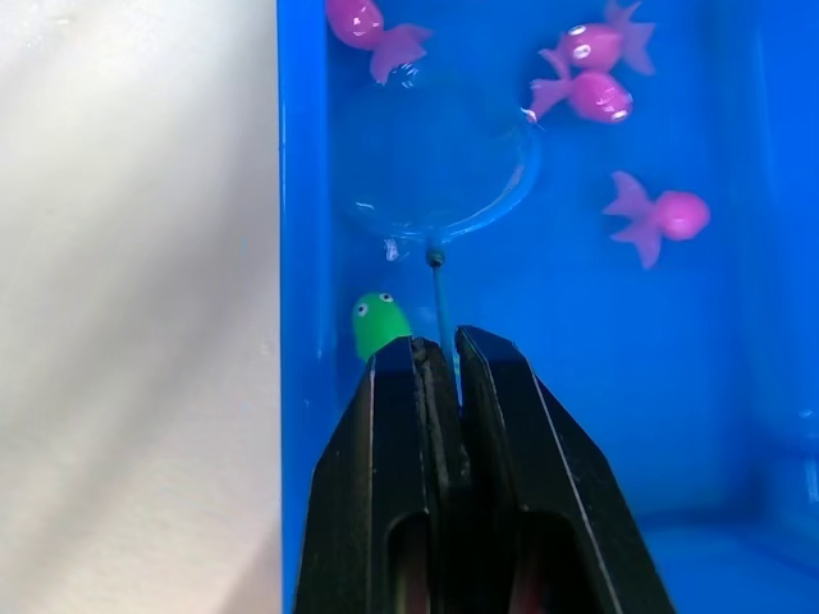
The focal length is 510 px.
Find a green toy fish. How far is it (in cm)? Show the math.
Pixel: (379, 320)
Endpoints: (355, 334), (399, 308)
Span in the image = sqrt((399 - 355)^2 + (334 - 308)^2) = 51 px
True span: about 1.4 cm
Distance from the camera = focal length * true span / span in the image = 510 * 1.4 / 51 = 14.0 cm
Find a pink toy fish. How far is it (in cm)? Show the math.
Pixel: (678, 216)
Endpoints: (641, 260), (662, 194)
Span in the image = sqrt((662 - 641)^2 + (260 - 194)^2) = 69 px
True span: about 2.4 cm
Distance from the camera = focal length * true span / span in the image = 510 * 2.4 / 69 = 17.7 cm
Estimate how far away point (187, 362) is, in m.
0.170
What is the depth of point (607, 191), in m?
0.170
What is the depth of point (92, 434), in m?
0.163
